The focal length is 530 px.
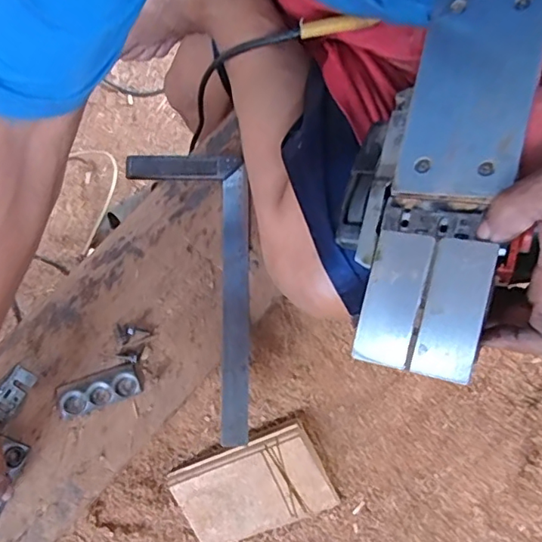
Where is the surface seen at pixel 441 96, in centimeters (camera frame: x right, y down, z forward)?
(11.6, -11.9, 38.4)

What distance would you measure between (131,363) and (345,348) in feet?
0.74

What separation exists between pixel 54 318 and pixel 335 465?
0.33 m

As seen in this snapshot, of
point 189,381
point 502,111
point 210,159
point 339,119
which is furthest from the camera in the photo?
point 210,159

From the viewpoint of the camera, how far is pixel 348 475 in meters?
0.55

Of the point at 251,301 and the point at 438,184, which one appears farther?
the point at 251,301

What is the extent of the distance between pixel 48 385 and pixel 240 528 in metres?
0.26

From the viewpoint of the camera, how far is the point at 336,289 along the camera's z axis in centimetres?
44.0

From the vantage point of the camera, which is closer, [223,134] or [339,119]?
[339,119]

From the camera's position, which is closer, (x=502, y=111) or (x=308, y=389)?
(x=502, y=111)

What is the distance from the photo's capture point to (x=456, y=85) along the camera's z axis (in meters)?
0.38

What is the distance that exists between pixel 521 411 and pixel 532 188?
30.7cm

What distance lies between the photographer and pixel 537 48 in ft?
1.21

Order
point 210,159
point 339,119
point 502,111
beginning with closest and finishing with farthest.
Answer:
point 502,111 → point 339,119 → point 210,159

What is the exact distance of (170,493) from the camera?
0.57 m

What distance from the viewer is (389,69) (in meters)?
0.51

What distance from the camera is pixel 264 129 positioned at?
50.1 centimetres

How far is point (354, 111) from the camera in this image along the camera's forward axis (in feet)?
1.53

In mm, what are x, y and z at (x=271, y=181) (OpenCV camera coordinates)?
(-1, -79, 483)

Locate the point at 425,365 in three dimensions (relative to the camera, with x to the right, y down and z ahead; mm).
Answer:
(98, 61, 342)

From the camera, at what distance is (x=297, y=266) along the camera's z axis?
45.7 centimetres

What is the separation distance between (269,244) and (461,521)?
345 millimetres

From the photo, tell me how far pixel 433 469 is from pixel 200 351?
10.62 inches
